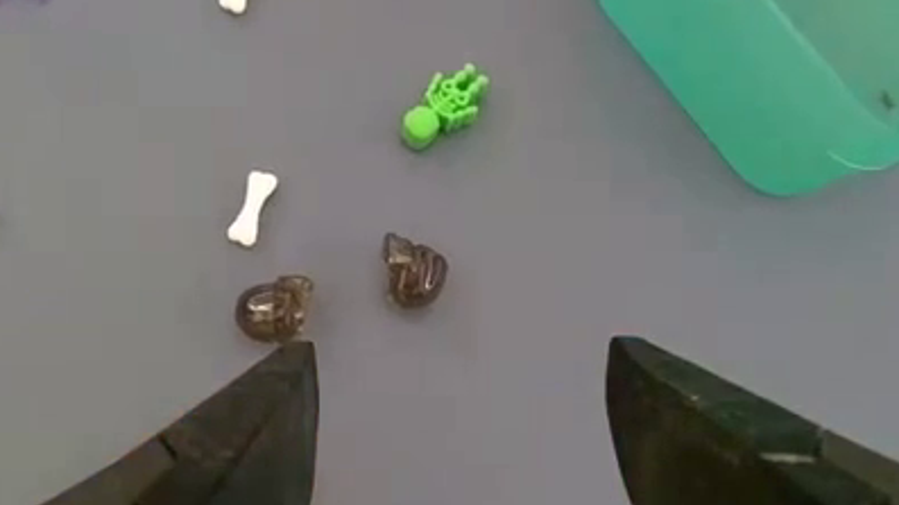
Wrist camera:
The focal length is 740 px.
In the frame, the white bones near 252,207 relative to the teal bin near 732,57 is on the left.
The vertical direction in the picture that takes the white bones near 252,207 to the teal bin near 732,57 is up.
